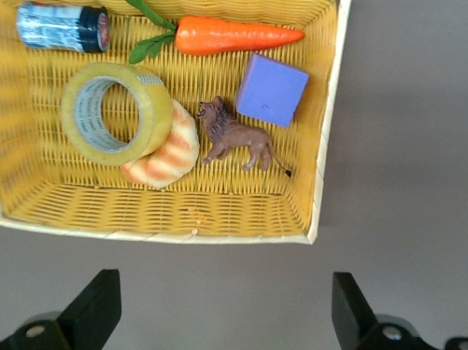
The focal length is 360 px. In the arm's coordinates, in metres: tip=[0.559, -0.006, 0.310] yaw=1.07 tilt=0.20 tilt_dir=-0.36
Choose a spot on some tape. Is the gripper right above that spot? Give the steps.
Tape: pixel (84, 126)
Where the gripper would land: (234, 127)
Offset right in the picture ~ -0.169 m
Offset up in the picture ~ 0.009 m
Picture right, in the arm's axes = (cos(yaw), sin(yaw)) = (cos(1.07), sin(1.07)) = (0.480, 0.877)
Picture up, in the arm's axes = (-sin(yaw), cos(yaw)) = (-0.877, 0.480)
Move = offset right * picture right + offset up * picture up = -0.169 * (0.480, 0.877) + 0.009 * (-0.877, 0.480) = (-0.089, -0.144) m
Goal = tip + move = (0.559, -0.006) + (-0.089, -0.144) = (0.470, -0.150) m
Distance to move = sqrt((-0.089)**2 + (-0.144)**2) = 0.169 m
Lined up (within 0.02 m)? 0.169 >= 0.02, so no
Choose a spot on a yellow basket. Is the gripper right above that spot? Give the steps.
Yellow basket: pixel (44, 189)
Where the gripper would land: (234, 127)
Offset right in the picture ~ -0.248 m
Offset up in the picture ~ -0.081 m
Picture right, in the arm's axes = (cos(yaw), sin(yaw)) = (cos(1.07), sin(1.07)) = (0.480, 0.877)
Picture up, in the arm's axes = (-sin(yaw), cos(yaw)) = (-0.877, 0.480)
Move = offset right * picture right + offset up * picture up = -0.248 * (0.480, 0.877) + (-0.081) * (-0.877, 0.480) = (-0.048, -0.256) m
Goal = tip + move = (0.559, -0.006) + (-0.048, -0.256) = (0.511, -0.262) m
Distance to move = sqrt((-0.048)**2 + (-0.256)**2) = 0.260 m
Lined up (within 0.02 m)? 0.260 >= 0.02, so no
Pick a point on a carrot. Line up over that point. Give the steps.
Carrot: pixel (198, 35)
Where the gripper would land: (234, 127)
Offset right in the picture ~ -0.037 m
Offset up in the picture ~ 0.104 m
Picture right, in the arm's axes = (cos(yaw), sin(yaw)) = (cos(1.07), sin(1.07)) = (0.480, 0.877)
Picture up, in the arm's axes = (-sin(yaw), cos(yaw)) = (-0.877, 0.480)
Move = offset right * picture right + offset up * picture up = -0.037 * (0.480, 0.877) + 0.104 * (-0.877, 0.480) = (-0.109, 0.017) m
Goal = tip + move = (0.559, -0.006) + (-0.109, 0.017) = (0.450, 0.011) m
Distance to move = sqrt((-0.109)**2 + 0.017**2) = 0.110 m
Lined up to begin with (within 0.02 m)? 0.110 >= 0.02, so no
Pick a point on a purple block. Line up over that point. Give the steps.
Purple block: pixel (273, 86)
Where the gripper would land: (234, 127)
Offset right in the picture ~ 0.042 m
Offset up in the picture ~ 0.053 m
Picture right, in the arm's axes = (cos(yaw), sin(yaw)) = (cos(1.07), sin(1.07)) = (0.480, 0.877)
Picture up, in the arm's axes = (-sin(yaw), cos(yaw)) = (-0.877, 0.480)
Move = offset right * picture right + offset up * picture up = 0.042 * (0.480, 0.877) + 0.053 * (-0.877, 0.480) = (-0.026, 0.062) m
Goal = tip + move = (0.559, -0.006) + (-0.026, 0.062) = (0.533, 0.056) m
Distance to move = sqrt((-0.026)**2 + 0.062**2) = 0.067 m
Lined up to begin with (within 0.02 m)? 0.067 >= 0.02, so no
